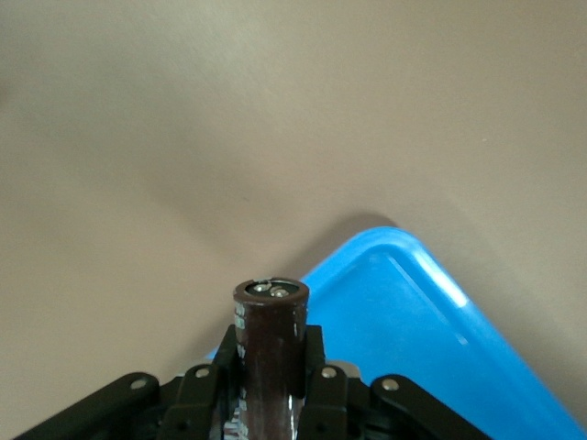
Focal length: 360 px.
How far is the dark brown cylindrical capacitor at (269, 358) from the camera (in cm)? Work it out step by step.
Real span ≈ 2.3 cm
Edge pixels: (240, 358), (303, 358)
Span in pixels = 303 − 240 = 63 px
Depth = focal length × real span / span in pixels = 360 × 2.3 / 63 = 13.1 cm
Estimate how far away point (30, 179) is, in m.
0.308
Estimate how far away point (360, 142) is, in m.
0.281
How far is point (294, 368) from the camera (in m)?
0.128
